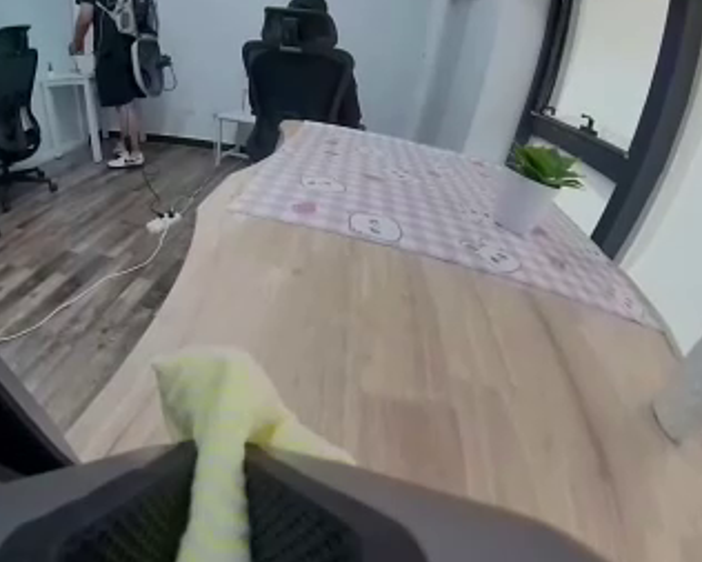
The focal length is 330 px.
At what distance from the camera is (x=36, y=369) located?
0.797 m

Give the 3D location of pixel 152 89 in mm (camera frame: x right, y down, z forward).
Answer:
(-1517, -1634, 2219)

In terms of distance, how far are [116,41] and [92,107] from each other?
64.9 cm

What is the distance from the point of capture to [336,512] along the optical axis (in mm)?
66

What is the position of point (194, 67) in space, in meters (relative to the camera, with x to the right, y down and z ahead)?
(-1.271, -1.980, 2.523)

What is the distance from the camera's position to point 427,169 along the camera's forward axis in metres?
0.837

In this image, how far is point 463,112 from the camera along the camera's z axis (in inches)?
78.67

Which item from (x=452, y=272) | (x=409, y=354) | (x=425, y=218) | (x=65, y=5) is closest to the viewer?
(x=409, y=354)

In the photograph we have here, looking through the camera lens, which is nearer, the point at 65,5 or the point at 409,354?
the point at 409,354

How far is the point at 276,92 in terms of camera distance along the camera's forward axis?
1505 mm

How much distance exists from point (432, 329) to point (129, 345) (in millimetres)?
1122

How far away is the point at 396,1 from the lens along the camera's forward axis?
7.442 feet

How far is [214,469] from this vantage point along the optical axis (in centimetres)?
9.0

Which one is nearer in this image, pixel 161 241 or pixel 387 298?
pixel 387 298

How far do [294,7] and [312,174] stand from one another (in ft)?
3.764

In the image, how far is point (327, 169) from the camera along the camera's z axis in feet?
2.179

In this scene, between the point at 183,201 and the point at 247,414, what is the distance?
7.396 feet
